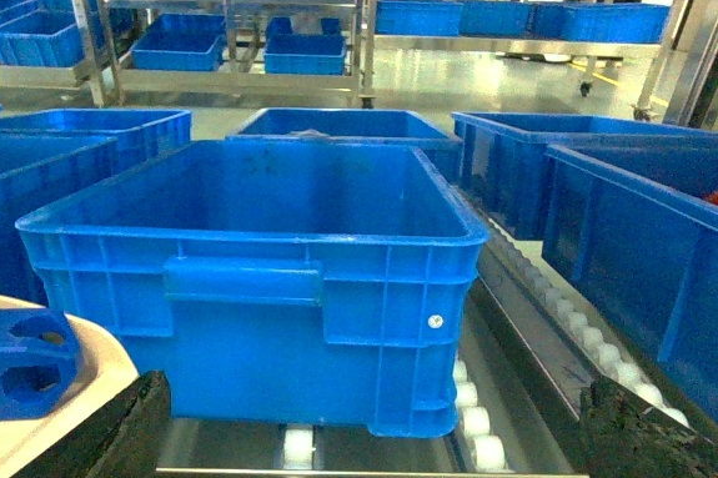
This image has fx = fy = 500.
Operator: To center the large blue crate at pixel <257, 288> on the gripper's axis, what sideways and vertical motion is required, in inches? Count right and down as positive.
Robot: -2.2, 3.7
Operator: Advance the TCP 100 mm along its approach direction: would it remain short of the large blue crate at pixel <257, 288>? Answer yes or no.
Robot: yes
